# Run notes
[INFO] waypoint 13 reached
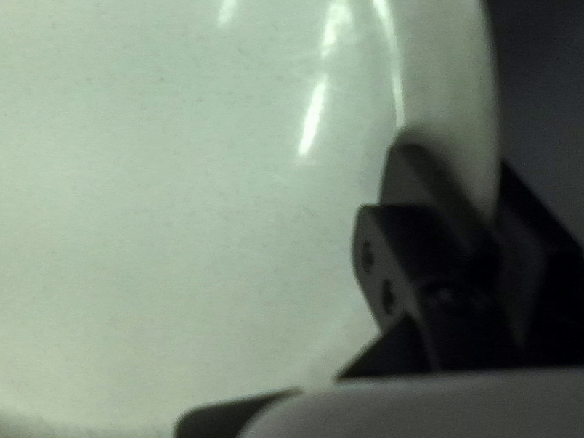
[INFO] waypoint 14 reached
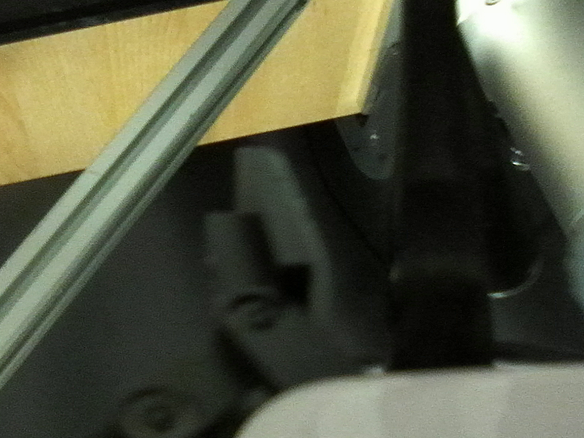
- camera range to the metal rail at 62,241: 0.251 m.
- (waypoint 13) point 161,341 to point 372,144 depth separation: 0.045 m.
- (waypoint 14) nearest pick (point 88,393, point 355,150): Point 355,150.
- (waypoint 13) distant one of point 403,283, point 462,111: Point 462,111.
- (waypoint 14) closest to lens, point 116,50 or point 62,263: Point 62,263.
